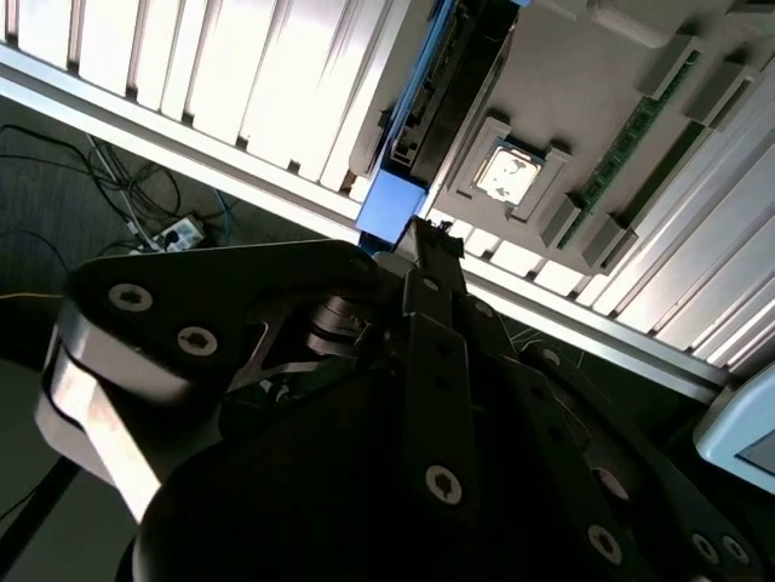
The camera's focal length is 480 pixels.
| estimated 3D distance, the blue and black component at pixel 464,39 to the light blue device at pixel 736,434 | 41.8 cm. |
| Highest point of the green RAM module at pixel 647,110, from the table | 2.4 cm. |
